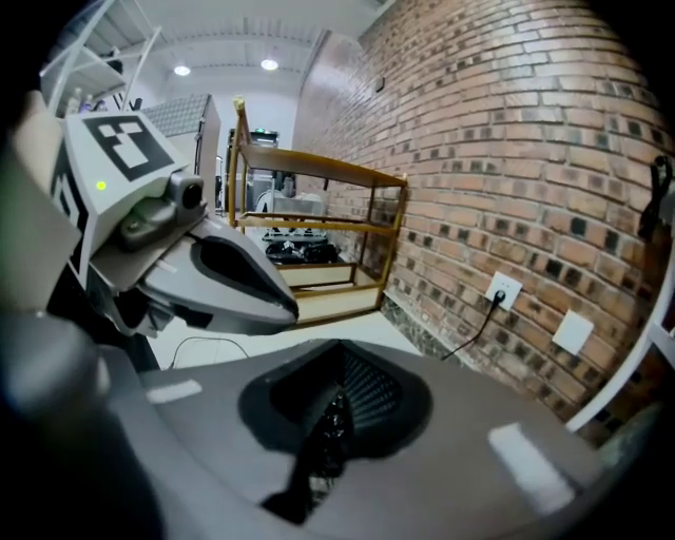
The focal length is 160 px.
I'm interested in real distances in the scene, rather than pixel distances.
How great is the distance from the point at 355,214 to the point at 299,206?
2.033ft

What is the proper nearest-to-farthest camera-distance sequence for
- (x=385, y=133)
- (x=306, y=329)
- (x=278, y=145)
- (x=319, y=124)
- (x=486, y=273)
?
(x=486, y=273) → (x=306, y=329) → (x=385, y=133) → (x=319, y=124) → (x=278, y=145)

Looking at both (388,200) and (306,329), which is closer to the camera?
(306,329)

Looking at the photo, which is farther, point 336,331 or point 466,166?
point 336,331

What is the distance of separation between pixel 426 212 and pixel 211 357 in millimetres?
988

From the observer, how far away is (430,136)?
50.6 centimetres

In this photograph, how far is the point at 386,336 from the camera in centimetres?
67.7

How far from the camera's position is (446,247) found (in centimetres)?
51.7

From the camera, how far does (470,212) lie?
1.385 ft

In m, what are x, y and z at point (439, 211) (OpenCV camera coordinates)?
(0.379, -0.193, 0.534)

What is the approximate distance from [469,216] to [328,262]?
0.996 metres

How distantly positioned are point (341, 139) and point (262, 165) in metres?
1.113

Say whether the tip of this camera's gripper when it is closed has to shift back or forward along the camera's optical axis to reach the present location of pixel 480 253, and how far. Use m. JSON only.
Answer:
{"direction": "forward", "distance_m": 0.297}

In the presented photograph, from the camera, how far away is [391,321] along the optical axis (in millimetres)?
760

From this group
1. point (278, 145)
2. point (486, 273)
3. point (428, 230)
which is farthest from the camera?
point (278, 145)

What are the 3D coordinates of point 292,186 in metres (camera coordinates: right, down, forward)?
(-1.111, -1.802, 3.491)

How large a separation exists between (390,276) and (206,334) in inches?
34.98

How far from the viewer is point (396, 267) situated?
0.763 m

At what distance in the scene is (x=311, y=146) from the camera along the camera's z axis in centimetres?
224.3

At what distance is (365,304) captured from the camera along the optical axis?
0.767m

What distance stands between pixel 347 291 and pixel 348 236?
61.6 centimetres

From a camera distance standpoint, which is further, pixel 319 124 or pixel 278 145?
pixel 278 145

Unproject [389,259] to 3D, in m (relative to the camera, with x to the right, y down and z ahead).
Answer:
(0.245, -0.010, 0.759)

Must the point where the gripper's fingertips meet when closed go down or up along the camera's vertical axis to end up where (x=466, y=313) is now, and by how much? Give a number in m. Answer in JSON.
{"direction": "down", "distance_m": 0.122}

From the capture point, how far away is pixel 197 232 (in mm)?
93

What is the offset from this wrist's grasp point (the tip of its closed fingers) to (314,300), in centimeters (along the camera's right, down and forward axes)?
(-9.3, 10.1, 52.3)

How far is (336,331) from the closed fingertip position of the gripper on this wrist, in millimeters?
626
